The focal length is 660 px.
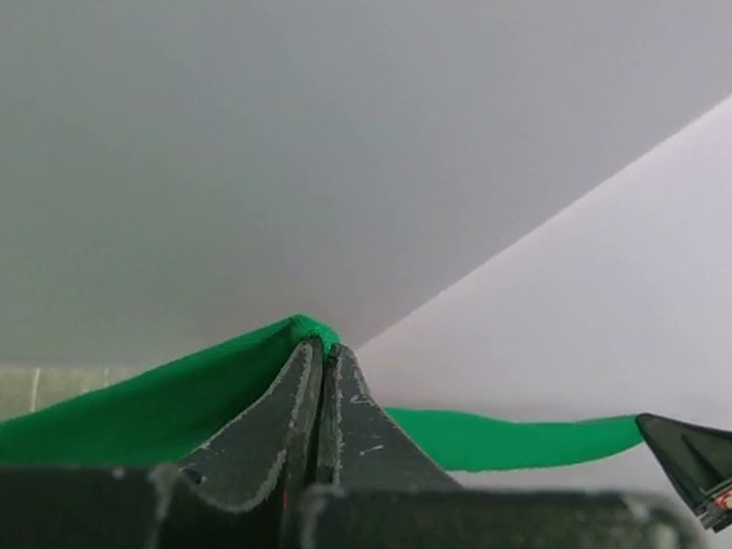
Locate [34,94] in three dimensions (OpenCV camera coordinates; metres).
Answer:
(-0.208, -0.112, 0.406)

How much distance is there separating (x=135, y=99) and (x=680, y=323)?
0.672m

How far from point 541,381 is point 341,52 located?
0.573m

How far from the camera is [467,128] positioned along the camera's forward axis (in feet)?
2.093

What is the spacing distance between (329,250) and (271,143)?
8.76 inches

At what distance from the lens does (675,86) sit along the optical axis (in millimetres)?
728

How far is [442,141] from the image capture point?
64.1 cm

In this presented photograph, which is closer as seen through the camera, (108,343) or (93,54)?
(93,54)

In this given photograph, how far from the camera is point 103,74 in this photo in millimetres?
414

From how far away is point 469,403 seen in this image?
3.112 ft

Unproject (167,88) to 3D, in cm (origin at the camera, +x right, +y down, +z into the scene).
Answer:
(-13.6, -12.7, 44.5)

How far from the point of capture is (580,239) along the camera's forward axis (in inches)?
34.93

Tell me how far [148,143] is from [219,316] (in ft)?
1.053

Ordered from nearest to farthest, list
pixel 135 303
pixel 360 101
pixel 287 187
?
pixel 360 101, pixel 287 187, pixel 135 303

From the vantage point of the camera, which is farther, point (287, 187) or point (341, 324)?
point (341, 324)

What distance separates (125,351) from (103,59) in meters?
0.422

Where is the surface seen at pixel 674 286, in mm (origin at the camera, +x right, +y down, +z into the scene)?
(379, 15, 811)

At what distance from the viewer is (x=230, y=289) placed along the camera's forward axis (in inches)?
28.61

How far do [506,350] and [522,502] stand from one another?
920 millimetres

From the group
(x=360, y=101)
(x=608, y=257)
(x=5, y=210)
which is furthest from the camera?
(x=608, y=257)

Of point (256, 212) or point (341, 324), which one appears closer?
point (256, 212)

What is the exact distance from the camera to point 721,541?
74.2cm

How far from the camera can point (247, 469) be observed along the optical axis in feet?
0.257
